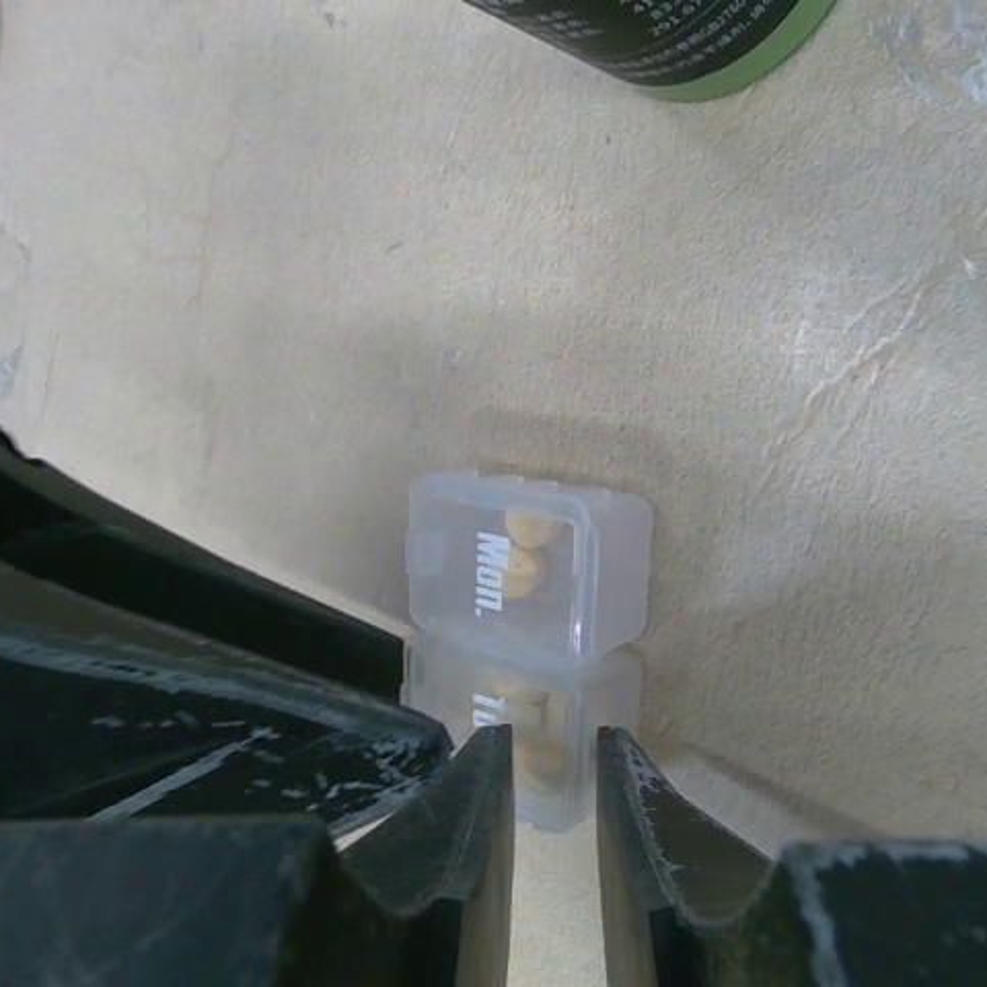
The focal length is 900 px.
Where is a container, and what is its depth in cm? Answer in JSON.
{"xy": [523, 545], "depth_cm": 14.8}
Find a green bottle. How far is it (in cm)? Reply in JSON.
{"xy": [687, 50], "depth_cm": 12.4}
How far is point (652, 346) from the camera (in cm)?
15.4
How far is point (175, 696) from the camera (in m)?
0.124
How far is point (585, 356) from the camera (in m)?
0.163
